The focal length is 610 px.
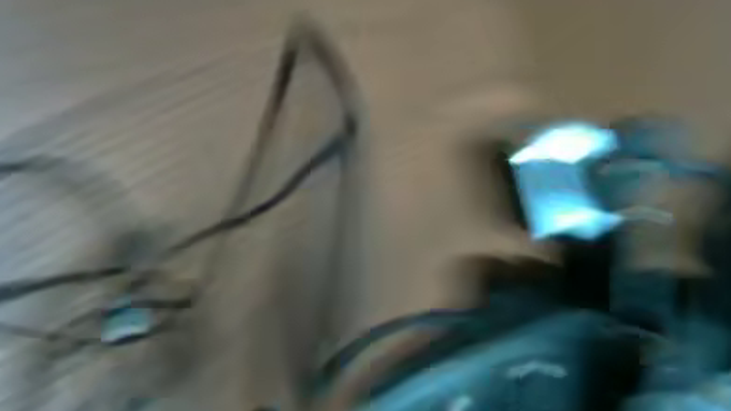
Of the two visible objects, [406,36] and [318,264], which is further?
[406,36]

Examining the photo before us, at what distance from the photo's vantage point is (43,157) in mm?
386

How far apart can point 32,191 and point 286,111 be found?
0.226 m

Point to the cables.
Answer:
(133, 301)

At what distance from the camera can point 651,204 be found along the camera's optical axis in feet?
0.707

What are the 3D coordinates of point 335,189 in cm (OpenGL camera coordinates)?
(-2.8, 1.5, -57.6)

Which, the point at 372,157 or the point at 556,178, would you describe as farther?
the point at 372,157

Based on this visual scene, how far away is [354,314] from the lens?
22.52 inches

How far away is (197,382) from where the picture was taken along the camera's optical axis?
0.444 metres

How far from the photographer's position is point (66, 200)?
15.48 inches

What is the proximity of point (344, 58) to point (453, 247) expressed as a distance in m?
0.249

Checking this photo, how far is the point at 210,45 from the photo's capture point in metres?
0.492

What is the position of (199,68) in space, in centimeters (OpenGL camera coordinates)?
(-13.1, 10.7, -48.2)

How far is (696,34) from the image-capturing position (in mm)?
724

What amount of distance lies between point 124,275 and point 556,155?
319 millimetres

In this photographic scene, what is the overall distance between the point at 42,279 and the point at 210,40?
226 mm

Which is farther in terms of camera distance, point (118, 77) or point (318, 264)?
point (318, 264)

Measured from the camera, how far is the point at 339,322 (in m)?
0.556
